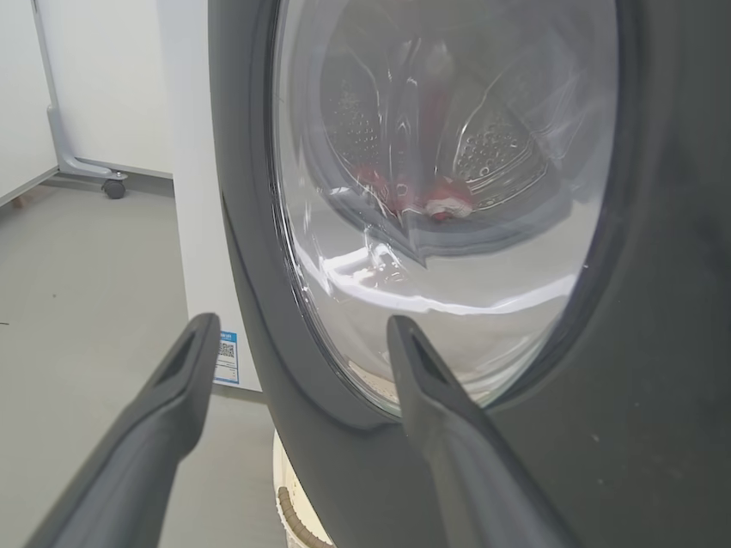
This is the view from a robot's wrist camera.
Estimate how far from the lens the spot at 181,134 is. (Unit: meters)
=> 0.385 m
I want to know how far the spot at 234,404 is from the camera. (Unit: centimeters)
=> 59.9 cm
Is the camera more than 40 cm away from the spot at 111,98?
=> yes
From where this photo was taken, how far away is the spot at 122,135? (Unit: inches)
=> 37.3 in
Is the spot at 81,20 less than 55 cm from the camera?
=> no
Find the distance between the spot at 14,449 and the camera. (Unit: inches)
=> 18.9 in
